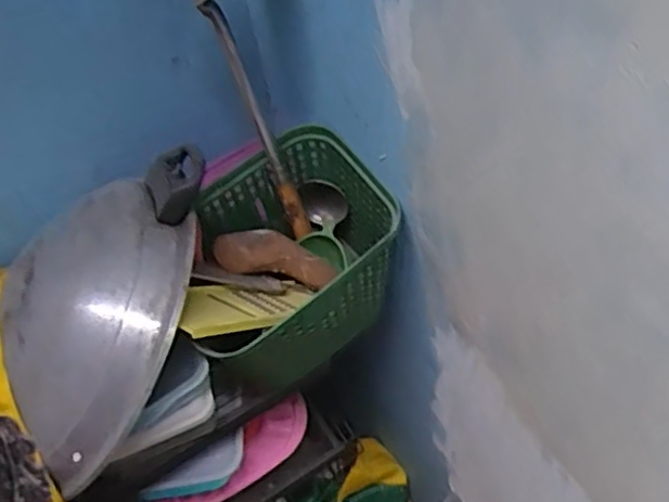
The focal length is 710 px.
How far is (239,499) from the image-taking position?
0.984 m

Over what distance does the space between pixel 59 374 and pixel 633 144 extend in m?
0.464

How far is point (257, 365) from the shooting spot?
0.876 metres

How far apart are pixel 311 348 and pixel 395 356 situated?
0.223m

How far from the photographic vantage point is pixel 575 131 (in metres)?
0.417

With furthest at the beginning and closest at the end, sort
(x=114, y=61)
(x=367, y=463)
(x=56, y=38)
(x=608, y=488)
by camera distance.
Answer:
(x=367, y=463) > (x=114, y=61) > (x=56, y=38) > (x=608, y=488)

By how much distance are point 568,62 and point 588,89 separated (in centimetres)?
2.4

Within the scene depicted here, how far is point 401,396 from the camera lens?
3.701 feet

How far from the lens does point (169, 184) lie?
0.623 m

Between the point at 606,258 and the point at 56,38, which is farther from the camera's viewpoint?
the point at 56,38

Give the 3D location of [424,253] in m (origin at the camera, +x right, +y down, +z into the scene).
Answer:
(0.087, 0.002, 0.685)

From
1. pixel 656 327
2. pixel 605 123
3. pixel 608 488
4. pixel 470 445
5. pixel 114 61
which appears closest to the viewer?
pixel 605 123

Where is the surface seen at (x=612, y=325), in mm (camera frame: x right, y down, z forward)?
(189, 51, 474)

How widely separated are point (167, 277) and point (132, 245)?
49 millimetres

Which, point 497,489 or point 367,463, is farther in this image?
point 367,463

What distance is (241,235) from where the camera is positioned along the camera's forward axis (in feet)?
2.373

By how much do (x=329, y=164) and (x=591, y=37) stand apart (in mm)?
427

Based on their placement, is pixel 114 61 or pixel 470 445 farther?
pixel 470 445

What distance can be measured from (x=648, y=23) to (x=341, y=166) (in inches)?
18.57

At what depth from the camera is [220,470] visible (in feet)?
2.768

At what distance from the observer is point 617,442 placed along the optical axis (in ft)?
1.798

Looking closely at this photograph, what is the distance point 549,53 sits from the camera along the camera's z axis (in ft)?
1.362

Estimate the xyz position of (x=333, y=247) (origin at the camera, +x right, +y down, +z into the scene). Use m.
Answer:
(-0.001, -0.004, 0.757)
